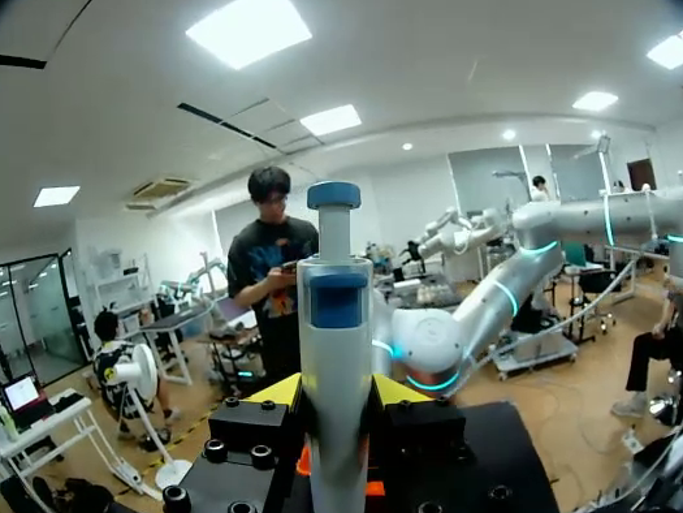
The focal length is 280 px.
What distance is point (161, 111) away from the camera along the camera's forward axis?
1680mm

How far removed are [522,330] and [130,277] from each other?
5408mm

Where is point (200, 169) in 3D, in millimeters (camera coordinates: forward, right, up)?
(3424, -1973, 1254)

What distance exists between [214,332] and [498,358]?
234.7cm

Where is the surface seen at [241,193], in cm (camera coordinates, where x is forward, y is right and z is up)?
(506.6, -194.5, 125.3)

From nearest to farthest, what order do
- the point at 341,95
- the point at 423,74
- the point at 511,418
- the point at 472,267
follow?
1. the point at 511,418
2. the point at 423,74
3. the point at 341,95
4. the point at 472,267

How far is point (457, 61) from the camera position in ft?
6.006

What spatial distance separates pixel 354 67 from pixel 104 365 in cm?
300.0

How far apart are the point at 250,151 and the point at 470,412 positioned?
3628 millimetres

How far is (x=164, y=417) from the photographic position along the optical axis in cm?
189.8

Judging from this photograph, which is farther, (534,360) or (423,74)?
(423,74)

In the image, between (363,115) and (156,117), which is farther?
(363,115)

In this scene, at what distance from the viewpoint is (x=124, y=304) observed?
347.1cm

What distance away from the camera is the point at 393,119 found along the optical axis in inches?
125.67

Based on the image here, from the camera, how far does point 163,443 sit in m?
1.503

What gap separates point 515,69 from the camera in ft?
6.006

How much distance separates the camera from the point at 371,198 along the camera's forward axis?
16.938ft

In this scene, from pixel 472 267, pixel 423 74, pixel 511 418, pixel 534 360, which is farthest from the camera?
pixel 472 267

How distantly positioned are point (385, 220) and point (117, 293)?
16.283 feet

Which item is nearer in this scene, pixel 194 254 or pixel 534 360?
pixel 534 360

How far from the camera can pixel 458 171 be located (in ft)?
15.706

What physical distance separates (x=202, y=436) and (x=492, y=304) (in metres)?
2.284

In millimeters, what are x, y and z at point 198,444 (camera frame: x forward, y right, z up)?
(1553, -1103, -1439)
